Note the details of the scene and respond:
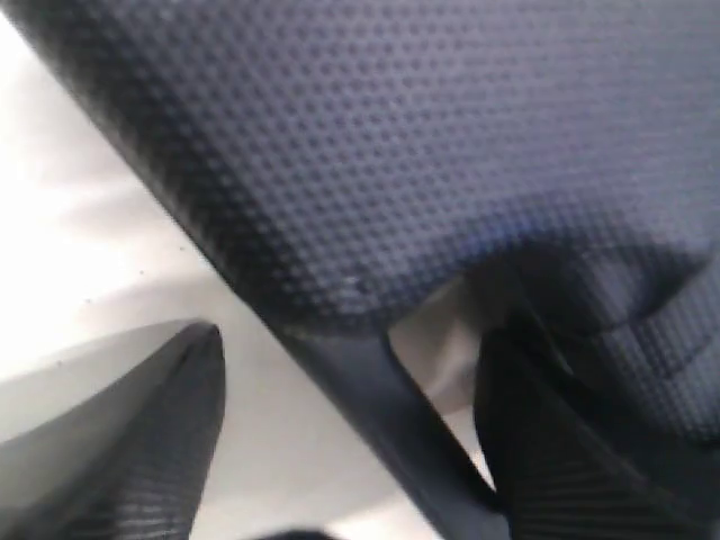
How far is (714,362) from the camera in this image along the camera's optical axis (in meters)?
0.08

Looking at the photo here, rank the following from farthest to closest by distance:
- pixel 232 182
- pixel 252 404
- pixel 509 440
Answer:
pixel 252 404 → pixel 509 440 → pixel 232 182

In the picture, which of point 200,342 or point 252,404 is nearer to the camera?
point 200,342

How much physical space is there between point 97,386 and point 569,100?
107 mm

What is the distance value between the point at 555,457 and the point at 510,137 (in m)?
0.05

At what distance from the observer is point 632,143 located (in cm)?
7.4

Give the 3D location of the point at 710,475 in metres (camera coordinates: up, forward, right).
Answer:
(-0.027, 0.066, 0.041)

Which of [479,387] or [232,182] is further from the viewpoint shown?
[479,387]

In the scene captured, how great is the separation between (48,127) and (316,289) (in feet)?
0.24

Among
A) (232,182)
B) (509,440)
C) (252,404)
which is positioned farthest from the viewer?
(252,404)

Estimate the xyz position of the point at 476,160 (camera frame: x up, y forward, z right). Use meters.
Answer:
(0.010, 0.069, 0.015)

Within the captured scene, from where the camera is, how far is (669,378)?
85 millimetres

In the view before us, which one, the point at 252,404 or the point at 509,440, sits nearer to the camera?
the point at 509,440

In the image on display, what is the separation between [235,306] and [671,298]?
85 millimetres

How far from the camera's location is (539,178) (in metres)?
0.07

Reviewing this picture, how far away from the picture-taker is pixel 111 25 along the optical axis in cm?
5.8

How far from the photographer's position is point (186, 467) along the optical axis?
97mm

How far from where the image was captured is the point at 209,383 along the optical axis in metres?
0.11

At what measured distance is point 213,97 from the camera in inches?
2.37

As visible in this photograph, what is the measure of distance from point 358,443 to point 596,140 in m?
0.10

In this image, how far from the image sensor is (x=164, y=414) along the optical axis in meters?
0.08

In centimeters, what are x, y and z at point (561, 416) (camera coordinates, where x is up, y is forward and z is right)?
(-2.5, 8.2, 3.0)

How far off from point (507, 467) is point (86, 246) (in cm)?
9.2
